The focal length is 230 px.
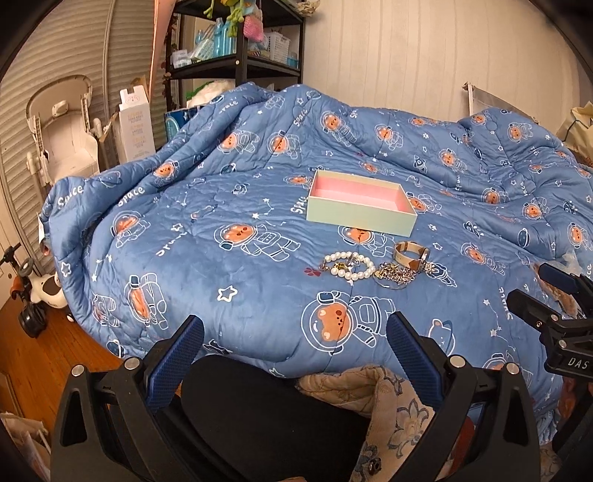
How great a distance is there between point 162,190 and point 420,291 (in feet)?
1.857

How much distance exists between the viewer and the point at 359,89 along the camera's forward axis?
1210 mm

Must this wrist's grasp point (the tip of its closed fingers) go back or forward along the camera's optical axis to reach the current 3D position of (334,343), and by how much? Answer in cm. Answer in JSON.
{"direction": "forward", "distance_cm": 8.5}

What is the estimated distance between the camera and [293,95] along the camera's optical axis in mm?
593

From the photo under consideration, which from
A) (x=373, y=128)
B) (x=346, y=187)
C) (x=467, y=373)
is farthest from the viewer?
(x=373, y=128)

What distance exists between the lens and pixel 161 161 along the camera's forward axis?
0.485 m

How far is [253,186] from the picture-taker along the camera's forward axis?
0.501 m

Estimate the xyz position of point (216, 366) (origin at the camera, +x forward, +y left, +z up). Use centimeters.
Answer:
(23.6, 9.6, -14.1)

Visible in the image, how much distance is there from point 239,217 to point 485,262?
49.3 centimetres

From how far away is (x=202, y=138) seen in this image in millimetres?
529

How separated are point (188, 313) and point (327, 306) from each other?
16.5cm

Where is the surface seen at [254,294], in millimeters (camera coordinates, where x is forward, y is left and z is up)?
(257, 48, -52)

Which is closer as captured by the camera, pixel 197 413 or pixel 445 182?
pixel 197 413

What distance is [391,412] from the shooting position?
0.430ft

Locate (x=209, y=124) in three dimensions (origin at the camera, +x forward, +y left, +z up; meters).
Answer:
(0.548, 0.249, 0.362)

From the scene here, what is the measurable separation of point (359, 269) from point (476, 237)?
34.3 centimetres

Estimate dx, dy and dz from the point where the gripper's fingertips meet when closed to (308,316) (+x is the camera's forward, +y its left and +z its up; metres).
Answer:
(0.106, -0.014, -0.037)

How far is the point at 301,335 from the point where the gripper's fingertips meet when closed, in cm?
10.5

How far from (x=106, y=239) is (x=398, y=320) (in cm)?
45.1

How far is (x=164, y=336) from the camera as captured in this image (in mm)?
270

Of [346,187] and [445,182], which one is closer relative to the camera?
[346,187]

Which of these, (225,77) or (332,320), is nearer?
(332,320)

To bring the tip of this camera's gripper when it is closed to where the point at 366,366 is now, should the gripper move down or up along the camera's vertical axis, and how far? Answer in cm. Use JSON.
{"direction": "down", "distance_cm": 6.4}

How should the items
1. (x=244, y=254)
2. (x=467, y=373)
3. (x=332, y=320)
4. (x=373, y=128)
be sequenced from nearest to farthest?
1. (x=467, y=373)
2. (x=332, y=320)
3. (x=244, y=254)
4. (x=373, y=128)

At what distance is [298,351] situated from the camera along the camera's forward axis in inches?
8.50

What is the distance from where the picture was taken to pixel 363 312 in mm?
244

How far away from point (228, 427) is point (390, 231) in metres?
0.384
